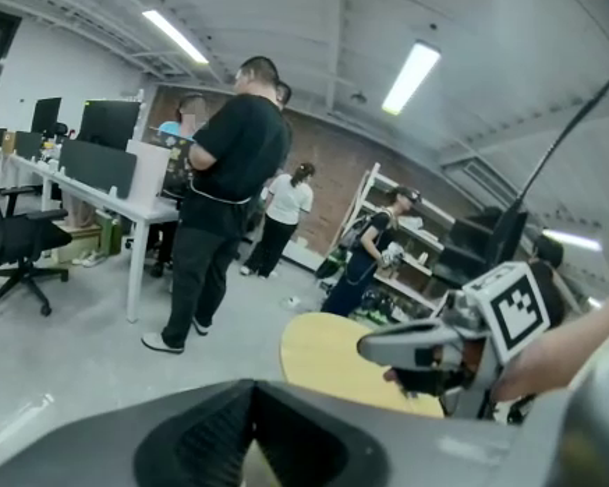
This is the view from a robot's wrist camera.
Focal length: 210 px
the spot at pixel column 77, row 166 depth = 0.79 m
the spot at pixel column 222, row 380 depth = 0.99 m
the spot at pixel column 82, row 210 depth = 1.11 m
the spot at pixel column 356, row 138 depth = 3.58 m
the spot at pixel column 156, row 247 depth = 1.73 m
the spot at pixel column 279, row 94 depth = 0.90 m
